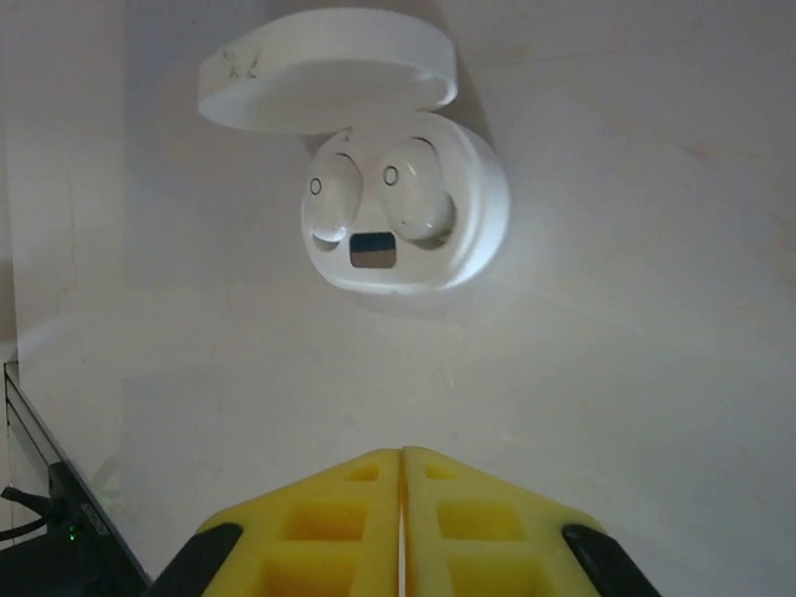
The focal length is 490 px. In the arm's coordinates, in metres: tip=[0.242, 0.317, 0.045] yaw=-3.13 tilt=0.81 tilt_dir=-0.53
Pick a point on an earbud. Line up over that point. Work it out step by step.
Earbud: at (332, 193)
Going straight down, the gripper lands at: (494, 428)
Gap right in the image: about -0.034 m
Gap up in the image: about 0.057 m
Image right, in the arm's axes = (cos(yaw), sin(yaw)) = (cos(-3.13), sin(-3.13)) = (-1.000, -0.012)
Image up, in the arm's axes = (-sin(yaw), cos(yaw)) = (0.012, -1.000)
Move = gap right * image right + gap up * image up = -0.034 * (-1.000, -0.012) + 0.057 * (0.012, -1.000) = (0.035, -0.057) m
Goal = tip + move = (0.242, 0.317) + (0.035, -0.057) = (0.277, 0.260) m
Distance to move = sqrt(0.035^2 + (-0.057)^2) = 0.067 m
Lined up before the move (within 0.02 m)? 0.067 >= 0.02, so no
